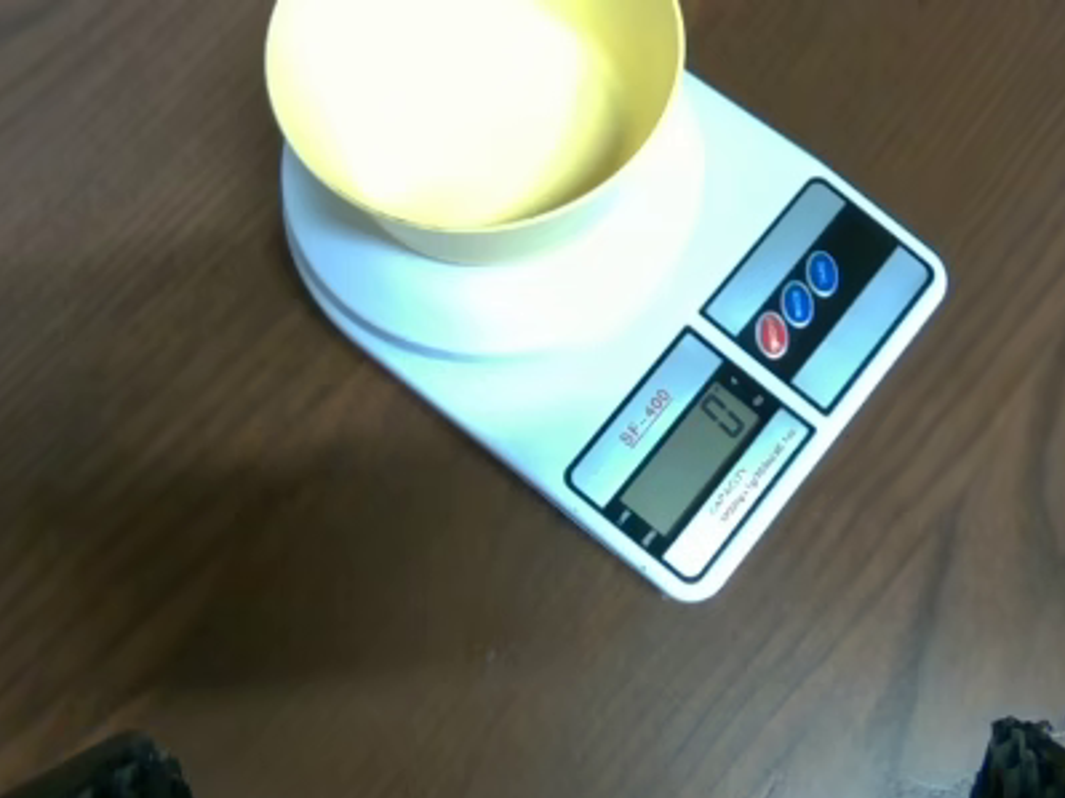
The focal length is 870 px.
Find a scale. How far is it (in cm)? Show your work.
Pixel: (657, 361)
Edge pixels: (459, 426), (718, 93)
Size in the image = sqrt((718 - 459)^2 + (426 - 93)^2) = 422 px
True size: about 15.1 cm
Depth = focal length * true size / size in the image = 870 * 15.1 / 422 = 31.1 cm
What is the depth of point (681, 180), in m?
0.293
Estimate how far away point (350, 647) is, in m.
0.288
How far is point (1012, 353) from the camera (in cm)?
30.9
